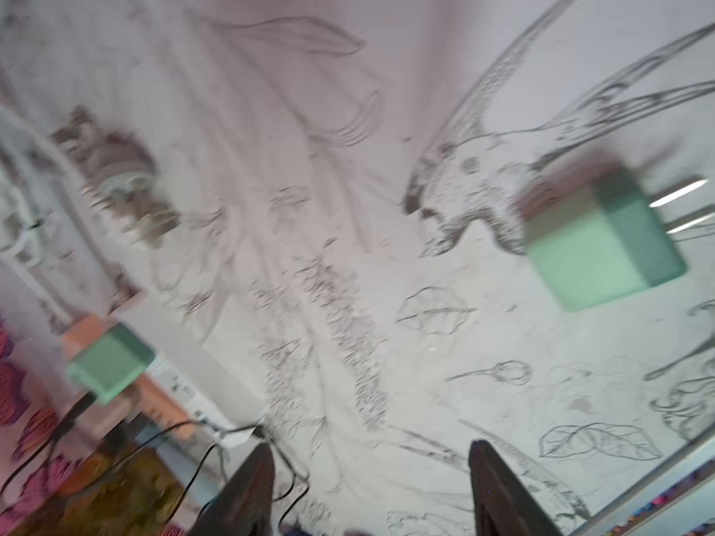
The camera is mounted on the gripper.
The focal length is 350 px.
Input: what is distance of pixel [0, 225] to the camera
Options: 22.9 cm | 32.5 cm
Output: 32.5 cm
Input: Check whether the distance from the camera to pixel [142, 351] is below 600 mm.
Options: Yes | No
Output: Yes
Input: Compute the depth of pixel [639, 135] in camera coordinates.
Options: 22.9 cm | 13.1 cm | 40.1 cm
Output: 13.1 cm
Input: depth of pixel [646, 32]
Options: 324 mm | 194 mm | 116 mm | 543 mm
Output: 116 mm
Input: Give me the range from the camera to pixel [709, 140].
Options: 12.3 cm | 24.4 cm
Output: 12.3 cm
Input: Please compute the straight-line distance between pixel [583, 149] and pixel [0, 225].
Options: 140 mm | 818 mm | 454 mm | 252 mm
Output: 454 mm
